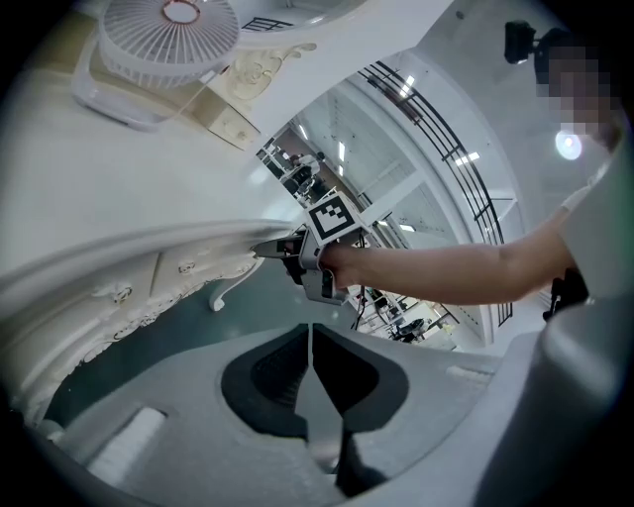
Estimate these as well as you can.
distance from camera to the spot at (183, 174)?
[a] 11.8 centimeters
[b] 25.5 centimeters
[a] 11.8 centimeters
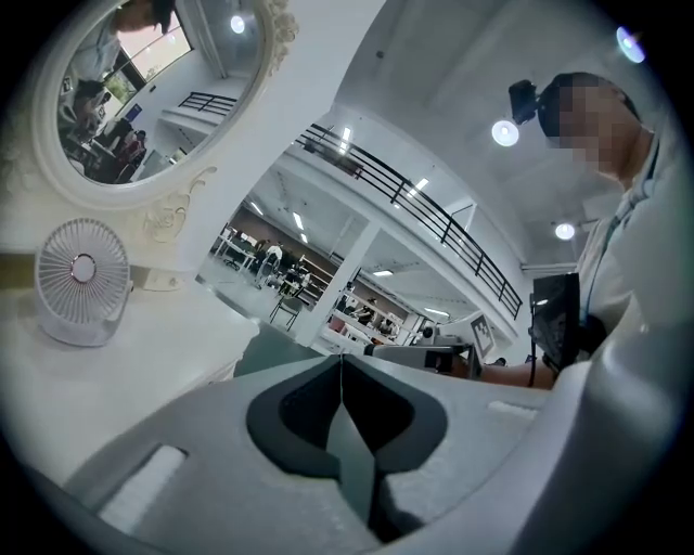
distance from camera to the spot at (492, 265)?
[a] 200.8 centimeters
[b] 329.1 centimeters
[b] 329.1 centimeters
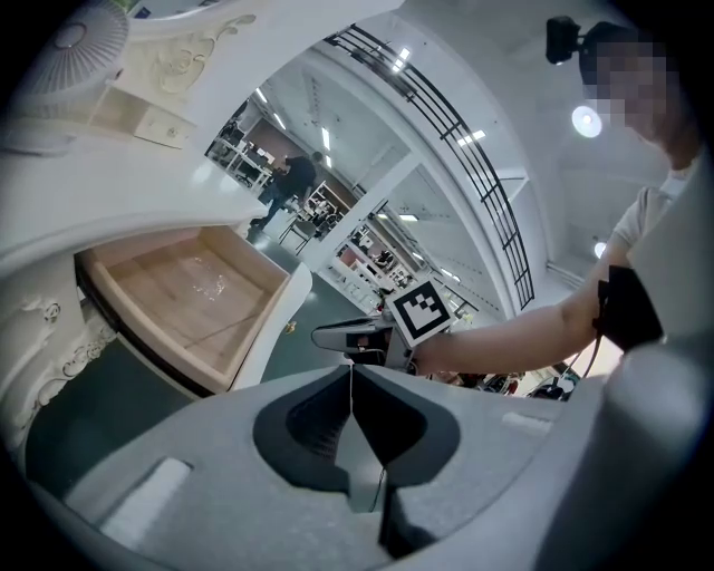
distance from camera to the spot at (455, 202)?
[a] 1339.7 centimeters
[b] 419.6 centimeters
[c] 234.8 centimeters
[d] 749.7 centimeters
[c] 234.8 centimeters
